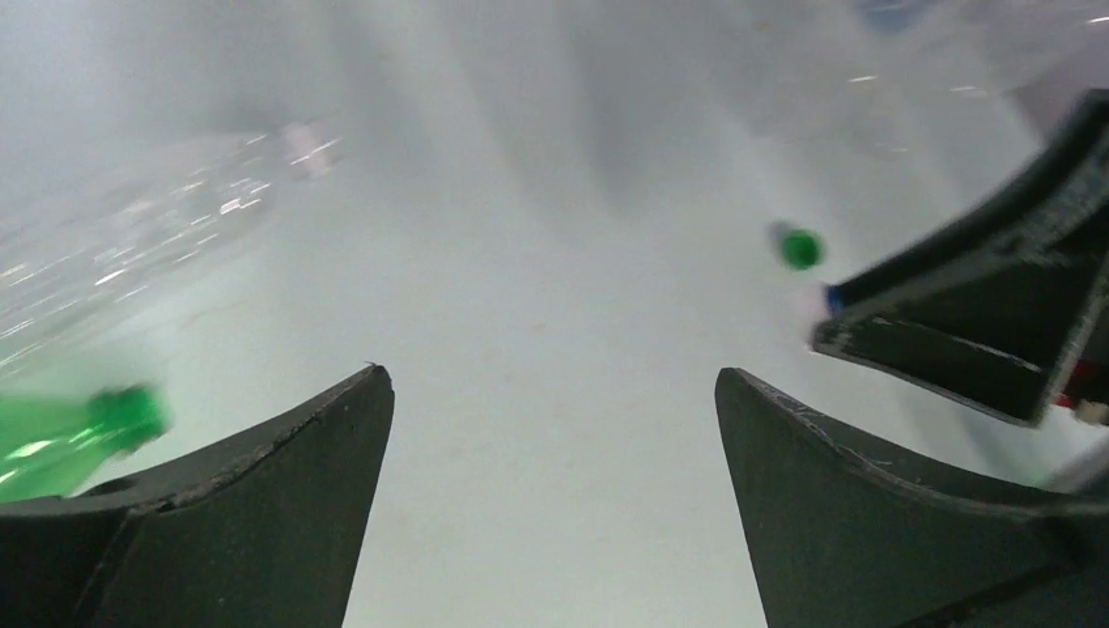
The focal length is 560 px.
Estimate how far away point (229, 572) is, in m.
0.082
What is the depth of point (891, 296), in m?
0.217
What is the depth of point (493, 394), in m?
0.331
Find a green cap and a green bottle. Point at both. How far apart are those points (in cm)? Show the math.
Green cap: pixel (128, 412), depth ≈ 24.9 cm
Green bottle: pixel (59, 435), depth ≈ 23.3 cm
Difference across the image ≈ 1.8 cm
Depth difference = 24.9 − 23.3 = 1.6 cm
Total distance = √(difference across the image² + depth difference²) = √(1.8² + 1.6²) = 2.4 cm
